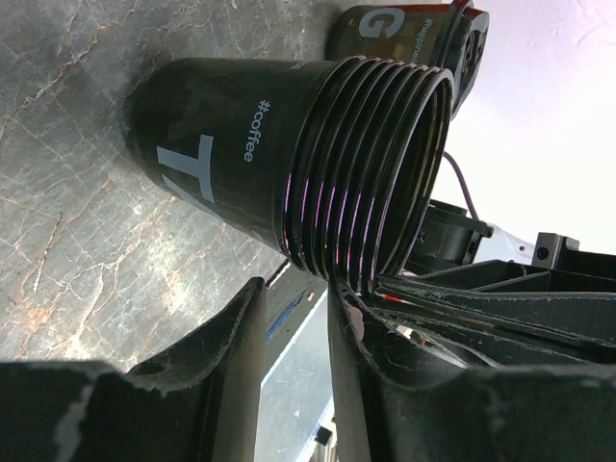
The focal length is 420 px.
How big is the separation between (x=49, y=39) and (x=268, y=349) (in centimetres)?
33.4

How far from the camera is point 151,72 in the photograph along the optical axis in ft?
0.613

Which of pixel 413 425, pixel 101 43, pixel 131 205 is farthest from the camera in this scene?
pixel 131 205

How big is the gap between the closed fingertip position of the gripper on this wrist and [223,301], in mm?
178

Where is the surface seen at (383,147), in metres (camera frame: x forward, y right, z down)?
(0.132, 0.024, -0.026)

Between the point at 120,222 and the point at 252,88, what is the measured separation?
98 mm

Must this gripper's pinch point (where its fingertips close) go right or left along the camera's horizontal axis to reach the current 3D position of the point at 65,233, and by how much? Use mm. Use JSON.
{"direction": "left", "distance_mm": 98}

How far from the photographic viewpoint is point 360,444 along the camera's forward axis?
2.64 inches

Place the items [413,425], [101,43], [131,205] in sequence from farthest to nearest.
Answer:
[131,205] > [101,43] > [413,425]

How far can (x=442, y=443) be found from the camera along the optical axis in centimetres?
4.0

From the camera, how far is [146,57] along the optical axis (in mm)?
182

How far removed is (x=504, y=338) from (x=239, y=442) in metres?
0.096

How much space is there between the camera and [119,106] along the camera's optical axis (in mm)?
178

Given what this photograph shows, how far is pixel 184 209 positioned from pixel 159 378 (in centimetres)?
18.6

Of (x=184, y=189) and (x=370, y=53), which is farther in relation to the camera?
(x=370, y=53)

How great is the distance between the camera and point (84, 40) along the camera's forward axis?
0.155m

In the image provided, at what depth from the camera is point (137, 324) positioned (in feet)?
0.771

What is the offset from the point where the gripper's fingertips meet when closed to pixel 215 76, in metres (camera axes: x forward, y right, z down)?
(0.017, -0.033, -0.081)

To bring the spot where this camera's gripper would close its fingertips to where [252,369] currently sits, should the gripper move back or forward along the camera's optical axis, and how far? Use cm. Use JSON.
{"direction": "back", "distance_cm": 4.5}

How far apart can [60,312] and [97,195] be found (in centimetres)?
5.6

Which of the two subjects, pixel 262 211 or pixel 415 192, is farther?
pixel 415 192

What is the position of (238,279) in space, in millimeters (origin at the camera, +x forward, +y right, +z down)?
(323, -54, 38)

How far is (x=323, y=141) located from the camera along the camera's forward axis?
0.135 metres

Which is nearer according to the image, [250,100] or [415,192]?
[250,100]

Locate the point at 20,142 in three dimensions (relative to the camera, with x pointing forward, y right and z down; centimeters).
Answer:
(14.6, -10.3, -3.2)

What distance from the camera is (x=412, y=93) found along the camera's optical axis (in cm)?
13.5

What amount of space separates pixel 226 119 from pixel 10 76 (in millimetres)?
73
